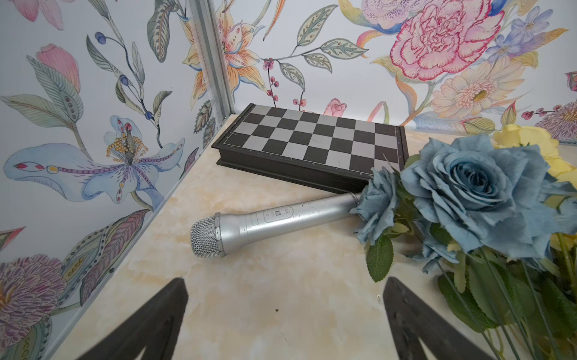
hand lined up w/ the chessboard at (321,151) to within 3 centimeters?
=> Nope.
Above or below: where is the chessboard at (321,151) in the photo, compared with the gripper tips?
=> Above.
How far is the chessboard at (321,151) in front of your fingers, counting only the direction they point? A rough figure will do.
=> Approx. 25 centimeters.
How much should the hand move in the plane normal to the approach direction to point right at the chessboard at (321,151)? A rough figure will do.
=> Right by 6 centimeters and down by 3 centimeters.
